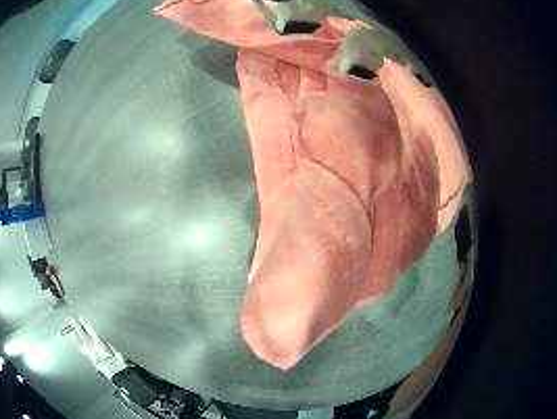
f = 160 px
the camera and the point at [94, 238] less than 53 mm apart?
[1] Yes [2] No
[2]
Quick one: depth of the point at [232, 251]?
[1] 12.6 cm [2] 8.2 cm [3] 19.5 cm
[1]
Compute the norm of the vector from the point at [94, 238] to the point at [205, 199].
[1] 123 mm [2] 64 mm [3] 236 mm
[3]
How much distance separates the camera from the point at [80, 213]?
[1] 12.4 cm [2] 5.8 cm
[1]
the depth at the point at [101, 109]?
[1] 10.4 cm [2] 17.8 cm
[1]
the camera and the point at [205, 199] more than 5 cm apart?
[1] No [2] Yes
[2]
